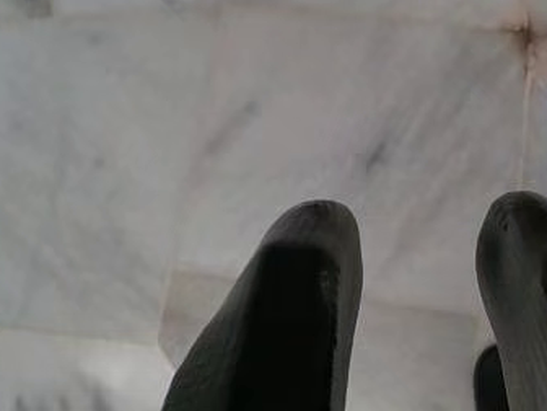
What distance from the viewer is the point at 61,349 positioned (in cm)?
80.2

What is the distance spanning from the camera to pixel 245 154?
2.548ft

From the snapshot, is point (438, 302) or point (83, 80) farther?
point (83, 80)

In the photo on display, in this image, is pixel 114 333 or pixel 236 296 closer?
pixel 236 296

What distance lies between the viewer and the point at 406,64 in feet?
2.410

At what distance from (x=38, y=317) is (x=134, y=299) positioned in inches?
4.70

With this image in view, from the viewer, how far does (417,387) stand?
67.2 cm

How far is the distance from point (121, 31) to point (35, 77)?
127 mm

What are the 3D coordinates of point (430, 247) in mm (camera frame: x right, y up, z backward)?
(167, -45, -694)

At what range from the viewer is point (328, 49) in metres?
0.768

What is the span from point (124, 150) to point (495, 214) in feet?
2.500

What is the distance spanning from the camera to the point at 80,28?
0.881 meters

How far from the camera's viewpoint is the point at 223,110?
2.608 ft

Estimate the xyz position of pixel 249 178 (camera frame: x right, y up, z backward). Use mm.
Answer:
(-26, 31, -769)

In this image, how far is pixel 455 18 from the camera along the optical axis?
28.63 inches

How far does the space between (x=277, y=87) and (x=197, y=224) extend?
0.183m

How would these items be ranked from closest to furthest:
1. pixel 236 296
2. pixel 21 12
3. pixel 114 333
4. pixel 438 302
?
pixel 236 296 < pixel 438 302 < pixel 114 333 < pixel 21 12

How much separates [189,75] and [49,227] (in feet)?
0.806

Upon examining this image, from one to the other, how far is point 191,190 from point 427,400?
0.353m

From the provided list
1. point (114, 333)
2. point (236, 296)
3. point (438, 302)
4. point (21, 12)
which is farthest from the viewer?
point (21, 12)

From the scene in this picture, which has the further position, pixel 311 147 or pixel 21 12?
pixel 21 12

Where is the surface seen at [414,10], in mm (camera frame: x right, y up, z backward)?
(162, 225, -744)

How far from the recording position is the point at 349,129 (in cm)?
74.2
